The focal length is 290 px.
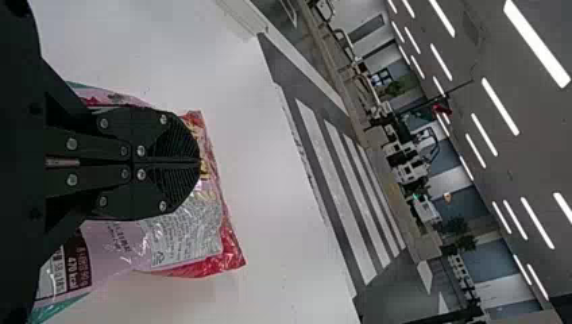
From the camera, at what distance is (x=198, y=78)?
0.440 m

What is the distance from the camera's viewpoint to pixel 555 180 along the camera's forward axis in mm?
4763

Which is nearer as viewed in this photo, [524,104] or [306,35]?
[524,104]

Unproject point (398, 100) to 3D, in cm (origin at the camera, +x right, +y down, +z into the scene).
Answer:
(536.7, -299.2, 1453.1)

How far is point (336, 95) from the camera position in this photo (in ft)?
21.557

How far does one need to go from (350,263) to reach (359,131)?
4294 millimetres

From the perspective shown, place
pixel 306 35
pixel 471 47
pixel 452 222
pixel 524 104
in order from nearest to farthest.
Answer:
pixel 524 104 → pixel 471 47 → pixel 306 35 → pixel 452 222

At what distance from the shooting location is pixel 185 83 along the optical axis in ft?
1.332

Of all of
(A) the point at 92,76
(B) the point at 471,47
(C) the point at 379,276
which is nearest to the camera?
(A) the point at 92,76

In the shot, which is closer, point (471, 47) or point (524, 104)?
point (524, 104)

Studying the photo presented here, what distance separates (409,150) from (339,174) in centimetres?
652.5

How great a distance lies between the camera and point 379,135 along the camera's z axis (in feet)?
22.264

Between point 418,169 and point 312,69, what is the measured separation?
5.684m

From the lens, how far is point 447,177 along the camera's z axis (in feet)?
45.268

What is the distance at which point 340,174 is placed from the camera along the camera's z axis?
153.26 inches

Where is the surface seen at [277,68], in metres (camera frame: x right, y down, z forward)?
(-0.162, -1.117, 3.532)

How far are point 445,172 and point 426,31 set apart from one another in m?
7.791

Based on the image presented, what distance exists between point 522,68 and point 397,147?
500.7 cm

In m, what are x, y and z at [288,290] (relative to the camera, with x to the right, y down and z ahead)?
(-0.004, 0.175, 0.393)

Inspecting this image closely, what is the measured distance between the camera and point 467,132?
369.63 inches

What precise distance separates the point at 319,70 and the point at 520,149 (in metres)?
4.201

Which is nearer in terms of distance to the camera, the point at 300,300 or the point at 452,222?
the point at 300,300

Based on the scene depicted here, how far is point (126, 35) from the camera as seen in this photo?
347mm
